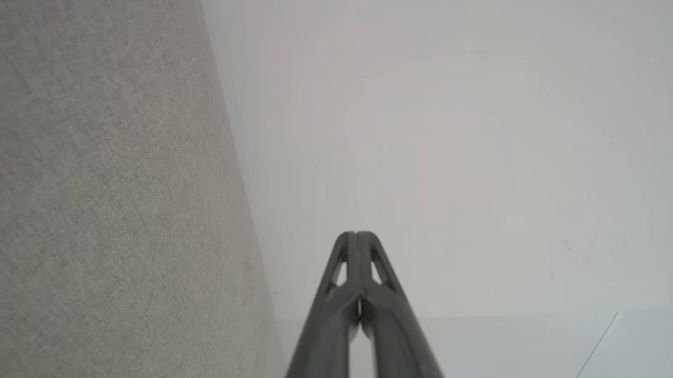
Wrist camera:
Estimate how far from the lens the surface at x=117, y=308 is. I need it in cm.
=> 20.2
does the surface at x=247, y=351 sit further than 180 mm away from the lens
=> yes
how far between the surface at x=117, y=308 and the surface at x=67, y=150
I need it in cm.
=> 9.5
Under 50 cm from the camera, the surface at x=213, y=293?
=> yes
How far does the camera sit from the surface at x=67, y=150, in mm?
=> 173
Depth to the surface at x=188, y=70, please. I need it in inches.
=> 11.8
